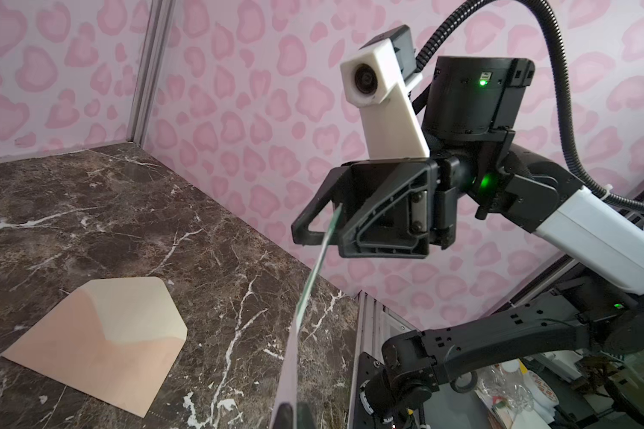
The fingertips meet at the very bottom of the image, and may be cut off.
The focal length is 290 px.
How far should the end effector advance along its axis to be level with the peach paper envelope?
Approx. 22.3 centimetres
What lateral correction lines the TCP up with the peach paper envelope?
Left: 23.2 centimetres
